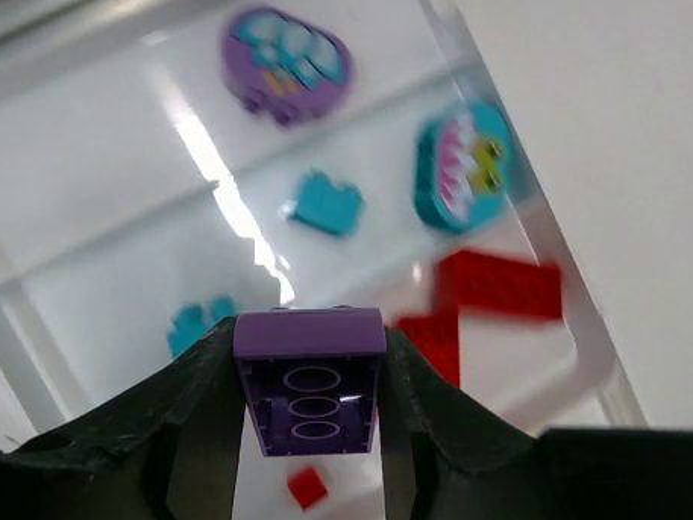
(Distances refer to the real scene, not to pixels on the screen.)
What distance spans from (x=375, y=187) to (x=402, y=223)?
24mm

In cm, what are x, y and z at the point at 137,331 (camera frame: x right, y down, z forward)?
(-10.4, 3.5, 29.2)

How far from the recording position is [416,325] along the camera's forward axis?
0.986ft

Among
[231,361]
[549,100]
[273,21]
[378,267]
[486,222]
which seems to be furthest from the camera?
[549,100]

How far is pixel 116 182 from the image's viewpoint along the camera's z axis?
0.951 feet

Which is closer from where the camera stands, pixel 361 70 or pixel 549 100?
pixel 361 70

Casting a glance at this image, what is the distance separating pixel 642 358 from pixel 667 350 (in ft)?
0.059

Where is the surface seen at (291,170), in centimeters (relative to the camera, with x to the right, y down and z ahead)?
(-2.8, -4.6, 30.7)

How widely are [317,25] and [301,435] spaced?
230 millimetres

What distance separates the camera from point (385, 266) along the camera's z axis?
0.318 m

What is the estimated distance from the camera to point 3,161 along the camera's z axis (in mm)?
280

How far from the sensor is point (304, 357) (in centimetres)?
12.2

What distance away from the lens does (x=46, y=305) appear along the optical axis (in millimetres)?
282

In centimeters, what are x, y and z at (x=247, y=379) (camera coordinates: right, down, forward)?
(-2.2, 2.6, 13.1)

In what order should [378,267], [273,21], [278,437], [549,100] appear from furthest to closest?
[549,100]
[378,267]
[273,21]
[278,437]

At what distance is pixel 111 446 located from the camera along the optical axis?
0.071 metres

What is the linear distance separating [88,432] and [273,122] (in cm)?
24.5

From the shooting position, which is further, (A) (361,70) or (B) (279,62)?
(A) (361,70)

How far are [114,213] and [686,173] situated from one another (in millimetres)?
327

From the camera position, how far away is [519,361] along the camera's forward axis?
1.093 ft

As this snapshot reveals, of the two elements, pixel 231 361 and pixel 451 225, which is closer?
pixel 231 361

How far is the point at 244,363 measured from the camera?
0.125 meters

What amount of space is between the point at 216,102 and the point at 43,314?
5.26 inches
